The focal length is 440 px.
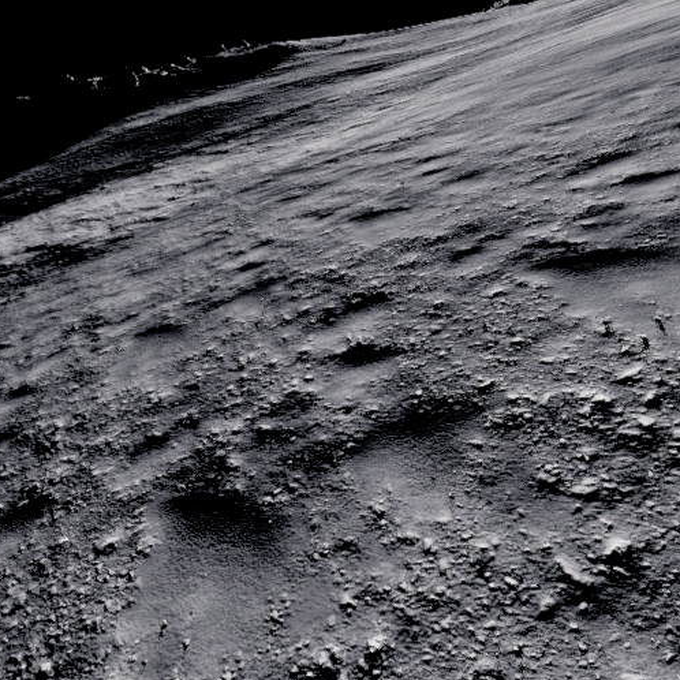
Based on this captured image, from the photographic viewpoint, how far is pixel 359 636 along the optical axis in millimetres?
2280

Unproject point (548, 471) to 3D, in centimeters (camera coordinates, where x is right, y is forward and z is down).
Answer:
(127, 267, 80)

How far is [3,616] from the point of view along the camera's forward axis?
10.7 ft

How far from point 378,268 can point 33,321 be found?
8633 mm

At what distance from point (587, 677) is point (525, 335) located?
2453 mm

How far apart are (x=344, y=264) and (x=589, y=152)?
4.08m

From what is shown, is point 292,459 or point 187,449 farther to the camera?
point 187,449

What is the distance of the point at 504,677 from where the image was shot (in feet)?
6.38

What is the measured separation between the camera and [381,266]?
5822 millimetres

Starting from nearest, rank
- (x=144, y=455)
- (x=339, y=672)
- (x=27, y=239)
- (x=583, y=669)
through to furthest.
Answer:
(x=583, y=669) < (x=339, y=672) < (x=144, y=455) < (x=27, y=239)

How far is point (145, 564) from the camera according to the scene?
3.16 meters

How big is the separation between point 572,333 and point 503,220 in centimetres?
263

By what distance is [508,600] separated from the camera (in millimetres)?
2187

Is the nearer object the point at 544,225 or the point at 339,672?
the point at 339,672

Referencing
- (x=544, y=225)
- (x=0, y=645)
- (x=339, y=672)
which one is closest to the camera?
(x=339, y=672)

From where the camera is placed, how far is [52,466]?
4.69 metres

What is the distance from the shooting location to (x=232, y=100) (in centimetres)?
4428

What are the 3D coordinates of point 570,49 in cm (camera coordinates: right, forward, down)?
(847, 1642, -1069)

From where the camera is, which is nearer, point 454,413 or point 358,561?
point 358,561

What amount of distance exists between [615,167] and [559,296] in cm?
313

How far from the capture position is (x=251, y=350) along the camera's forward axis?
5189mm

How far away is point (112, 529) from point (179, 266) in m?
6.74

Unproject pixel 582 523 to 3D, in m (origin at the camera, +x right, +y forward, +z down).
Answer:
(1.30, 2.36, 0.99)
